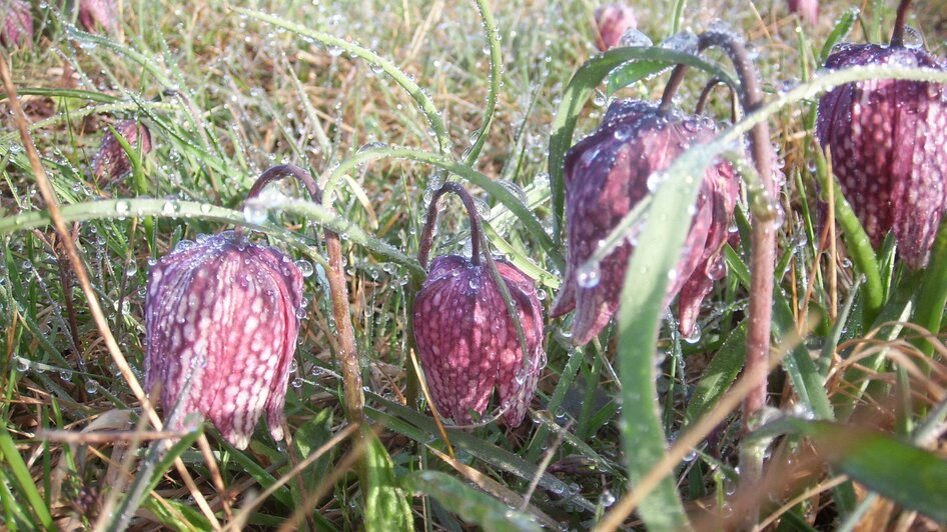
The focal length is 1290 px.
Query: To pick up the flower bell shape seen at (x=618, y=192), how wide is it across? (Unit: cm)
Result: 3
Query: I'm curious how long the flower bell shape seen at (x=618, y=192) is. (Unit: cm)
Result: 4
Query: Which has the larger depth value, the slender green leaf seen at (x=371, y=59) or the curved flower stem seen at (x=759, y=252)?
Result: slender green leaf
